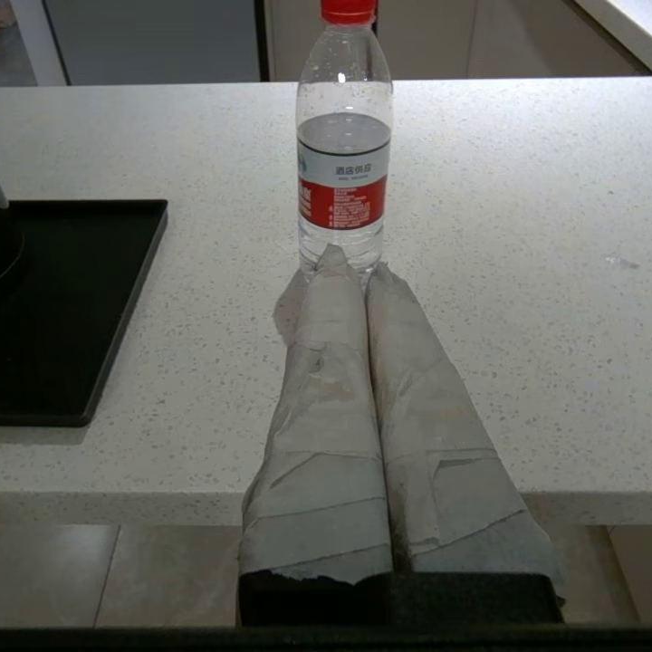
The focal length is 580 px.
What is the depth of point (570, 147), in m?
0.597
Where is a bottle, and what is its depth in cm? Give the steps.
Position in the image: (343, 87)
Edges: (298, 139), (389, 139)
Apparent span = 389 − 298 = 91 px
Physical span ≈ 5.8 cm
Depth = focal length × physical span ÷ apparent span = 580 × 5.8 ÷ 91 = 37.0 cm
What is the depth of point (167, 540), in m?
1.129
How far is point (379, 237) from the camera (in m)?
0.427
